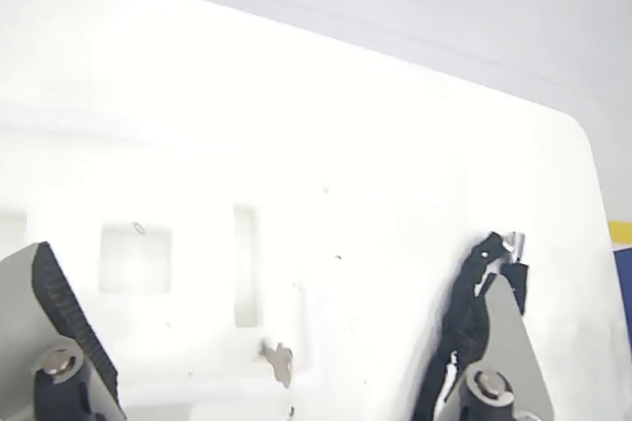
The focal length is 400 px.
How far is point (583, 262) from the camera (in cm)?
51.7
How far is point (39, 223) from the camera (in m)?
0.276
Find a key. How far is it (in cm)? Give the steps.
Pixel: (279, 363)
Opposite edges: (265, 339), (292, 377)
Size in pixels = √((292 - 265)² + (377 - 339)²) = 47 px
Actual size ≈ 3.9 cm
Distance = focal length · actual size / size in pixels = 400 · 3.9 / 47 = 33.2 cm
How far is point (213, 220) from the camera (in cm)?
32.9
